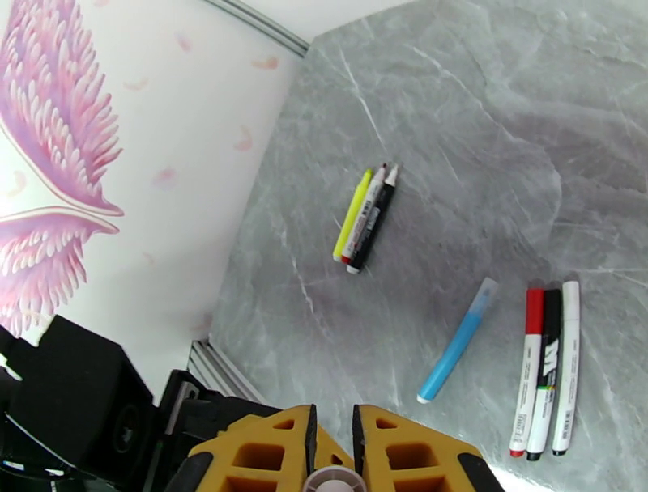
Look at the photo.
(1) Which of pixel x=580, y=357 or pixel x=467, y=364 is the shorter distance from the camera? Answer in a sentence.
Solution: That's pixel x=580, y=357.
(2) Say whether the blue pen @ x=458, y=345 is located less than 0.56 metres from the camera that shot this.
Solution: yes
(3) Which is nearer to us in this shot, pixel x=466, y=24 or pixel x=179, y=285? Answer in a sentence.
Solution: Pixel x=466, y=24 sits closer.
(4) Out of pixel x=474, y=408 and pixel x=490, y=31, which is closer in? Tell me briefly.
Solution: Pixel x=474, y=408, I think.
